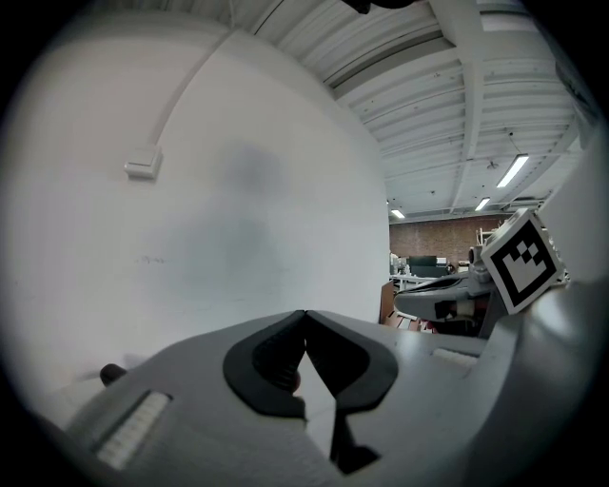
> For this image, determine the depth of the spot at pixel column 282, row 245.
About 561 mm
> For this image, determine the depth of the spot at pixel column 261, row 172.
About 505 mm
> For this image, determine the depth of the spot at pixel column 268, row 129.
About 523 mm
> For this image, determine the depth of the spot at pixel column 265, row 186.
About 520 mm
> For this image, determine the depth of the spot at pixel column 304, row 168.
About 660 mm
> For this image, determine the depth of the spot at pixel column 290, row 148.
About 603 mm
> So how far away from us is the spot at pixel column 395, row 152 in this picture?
About 1836 mm
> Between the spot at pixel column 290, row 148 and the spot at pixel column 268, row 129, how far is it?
About 132 mm
